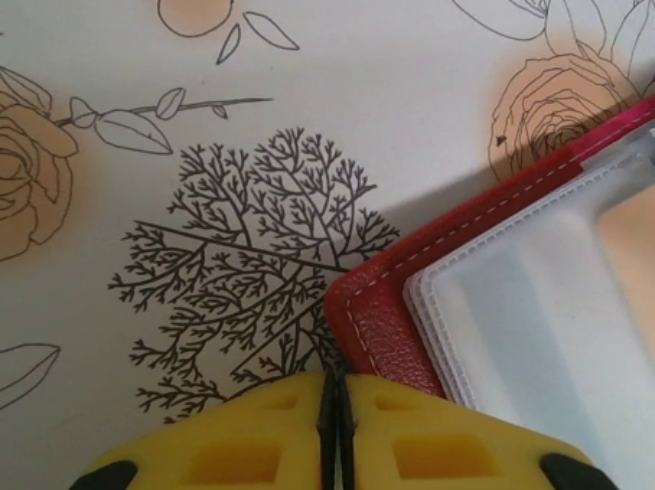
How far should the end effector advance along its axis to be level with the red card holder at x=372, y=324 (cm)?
roughly 0.6 cm
